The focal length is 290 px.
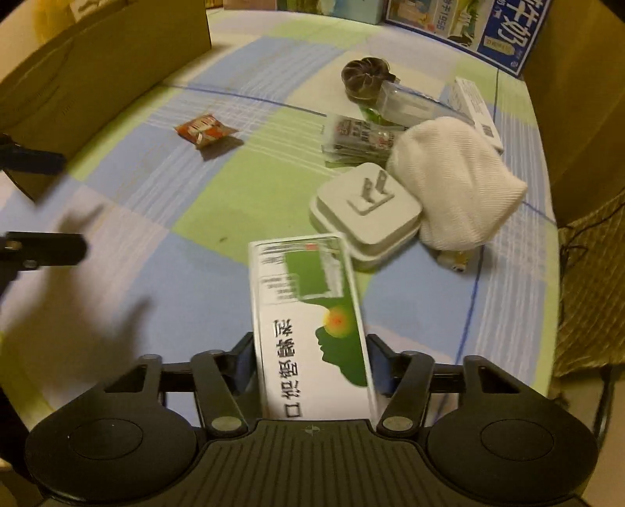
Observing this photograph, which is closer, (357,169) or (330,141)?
(357,169)

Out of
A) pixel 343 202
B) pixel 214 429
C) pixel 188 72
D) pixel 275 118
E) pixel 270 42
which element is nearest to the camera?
pixel 214 429

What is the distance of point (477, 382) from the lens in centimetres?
6.9

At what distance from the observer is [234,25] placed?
1.248 ft

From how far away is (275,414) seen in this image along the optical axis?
0.358 ft

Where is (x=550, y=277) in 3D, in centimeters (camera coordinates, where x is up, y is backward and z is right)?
(-0.7, -20.2, 21.9)

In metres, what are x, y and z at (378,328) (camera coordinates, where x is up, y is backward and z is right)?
(-0.037, -0.181, 0.043)

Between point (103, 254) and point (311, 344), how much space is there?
18.6cm

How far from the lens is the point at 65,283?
18.1 cm

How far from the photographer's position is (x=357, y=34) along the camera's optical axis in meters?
0.368

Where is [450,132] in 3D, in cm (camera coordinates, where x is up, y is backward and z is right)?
(8.1, -14.4, 8.1)

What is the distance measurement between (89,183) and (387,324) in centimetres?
30.1

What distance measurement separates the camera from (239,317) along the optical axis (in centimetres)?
18.0

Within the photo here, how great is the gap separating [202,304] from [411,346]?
5.44 inches

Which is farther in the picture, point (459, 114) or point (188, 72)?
point (188, 72)

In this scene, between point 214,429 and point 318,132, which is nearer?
point 214,429

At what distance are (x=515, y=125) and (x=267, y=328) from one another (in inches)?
15.98

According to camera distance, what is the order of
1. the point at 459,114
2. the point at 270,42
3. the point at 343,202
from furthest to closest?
the point at 270,42
the point at 459,114
the point at 343,202

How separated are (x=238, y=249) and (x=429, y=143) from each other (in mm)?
144

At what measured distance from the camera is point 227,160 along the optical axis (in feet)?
0.769

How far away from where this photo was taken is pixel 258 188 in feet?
0.730

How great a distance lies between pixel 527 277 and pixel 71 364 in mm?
374

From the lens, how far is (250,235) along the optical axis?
0.204 metres
